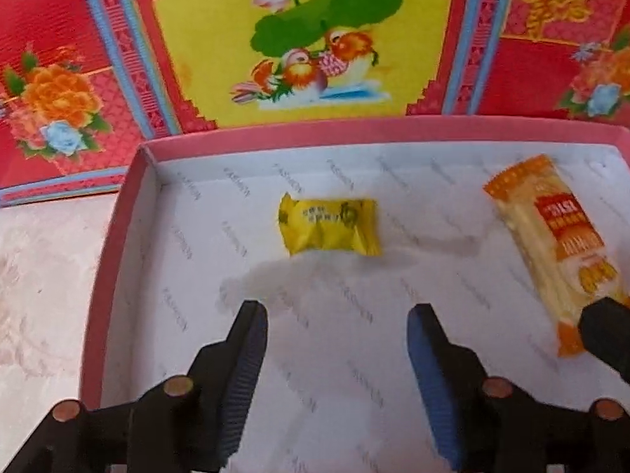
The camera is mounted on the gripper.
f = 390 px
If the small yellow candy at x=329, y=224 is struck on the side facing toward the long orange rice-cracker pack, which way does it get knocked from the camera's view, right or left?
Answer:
left
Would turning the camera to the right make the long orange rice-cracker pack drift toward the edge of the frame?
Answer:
no
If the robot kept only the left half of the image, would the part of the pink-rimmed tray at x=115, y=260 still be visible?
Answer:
yes
